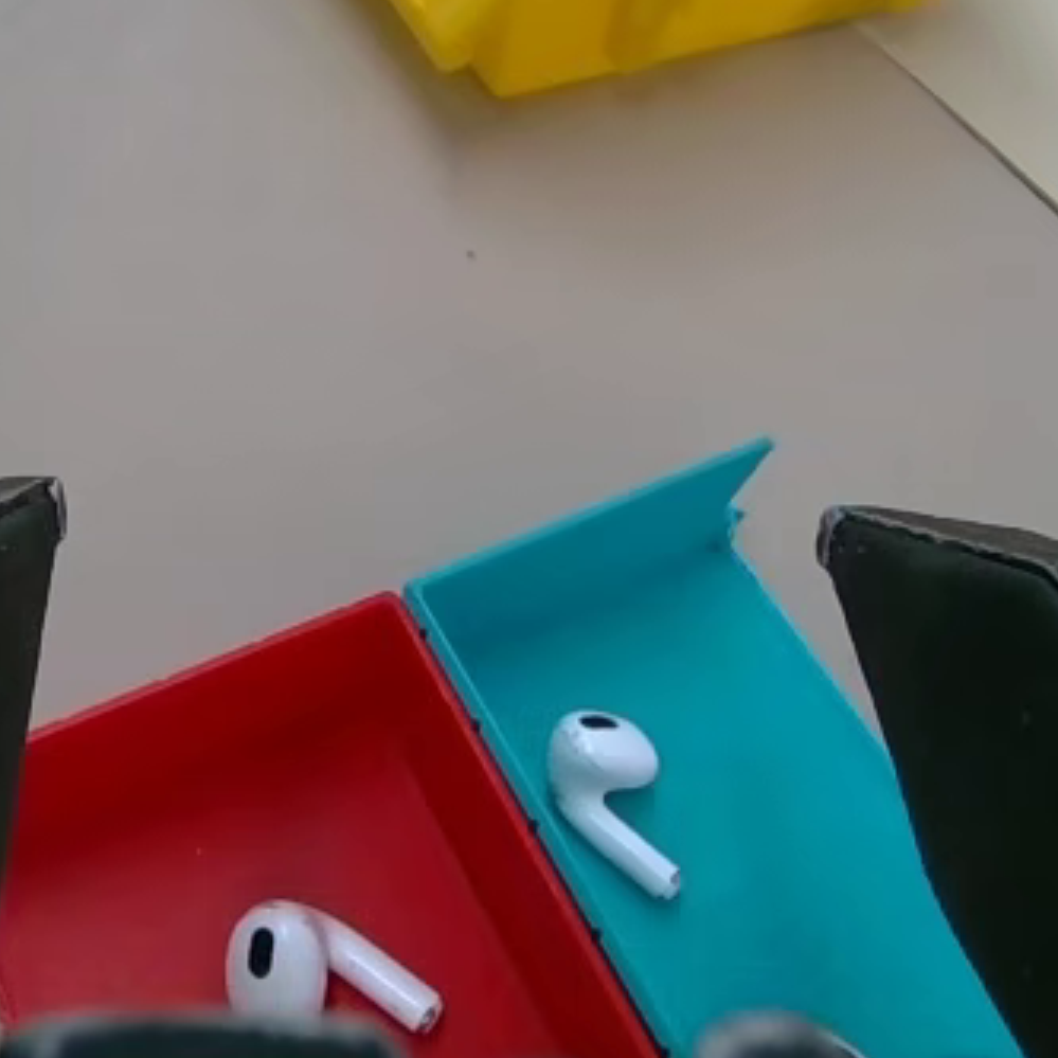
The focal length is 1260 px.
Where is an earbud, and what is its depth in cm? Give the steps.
Location: (287, 945)
Edge pixels: (226, 955), (410, 973)
Size in pixels = √((410 − 226)² + (973 − 955)²) = 185 px
Physical size ≈ 2.6 cm
Depth = focal length × physical size / size in pixels = 1260 × 2.6 / 185 = 17.7 cm
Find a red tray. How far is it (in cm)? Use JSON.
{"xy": [316, 767], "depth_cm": 19.6}
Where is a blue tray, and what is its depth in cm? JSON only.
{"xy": [633, 611], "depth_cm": 21.9}
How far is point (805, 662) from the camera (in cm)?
21.8
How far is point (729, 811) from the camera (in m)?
0.199
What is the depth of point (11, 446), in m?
0.239
